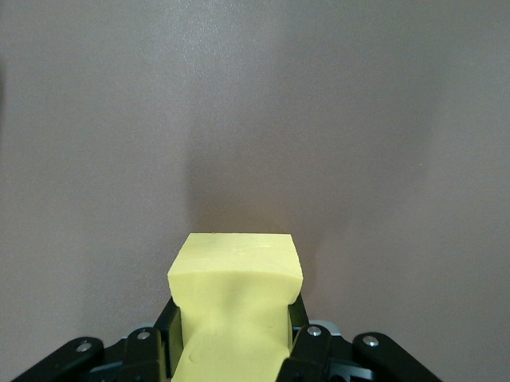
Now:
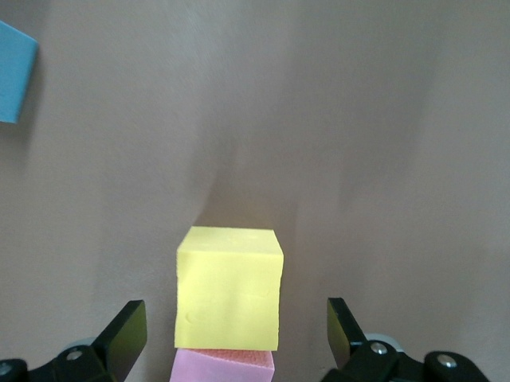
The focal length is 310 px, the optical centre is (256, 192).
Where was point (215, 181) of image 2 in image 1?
[216, 179]
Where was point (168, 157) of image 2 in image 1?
[158, 154]
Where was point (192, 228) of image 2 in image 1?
[190, 235]
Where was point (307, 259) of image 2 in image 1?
[333, 265]
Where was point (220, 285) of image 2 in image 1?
[225, 313]
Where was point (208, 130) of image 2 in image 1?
[203, 118]
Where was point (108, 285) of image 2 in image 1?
[100, 307]
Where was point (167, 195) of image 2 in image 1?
[160, 199]
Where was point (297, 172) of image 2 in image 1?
[315, 162]
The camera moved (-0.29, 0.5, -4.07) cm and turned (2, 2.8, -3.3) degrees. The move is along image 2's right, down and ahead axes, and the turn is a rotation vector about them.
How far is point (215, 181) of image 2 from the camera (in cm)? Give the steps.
Same point in image 1: (216, 179)
Lens distortion: small
Corrected for the turn = (216, 179) rotated by (-2, -2.8, 3.3) degrees = (201, 187)
Shift in x = 201 − 215 = -14 px
Pixels from centre = 201 − 256 = -55 px
Depth = (focal length × move right − pixels from centre × move ahead) / shift = (310 × (-0.29) − (-55) × (-4.07)) / (-14) = (-89.9 − 223.85) / (-14) = -313.75 / (-14) = 22.4 cm
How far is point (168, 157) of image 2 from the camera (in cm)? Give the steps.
Same point in image 1: (158, 154)
Lens distortion: small
Corrected for the turn = (158, 154) rotated by (-2, -2.8, 3.3) degrees = (144, 158)
Shift in x = 144 − 168 = -24 px
Pixels from centre = 144 − 256 = -112 px
Depth = (focal length × move right − pixels from centre × move ahead) / shift = (310 × (-0.29) − (-112) × (-4.07)) / (-24) = (-89.9 − 455.84) / (-24) = -545.74 / (-24) = 22.7 cm
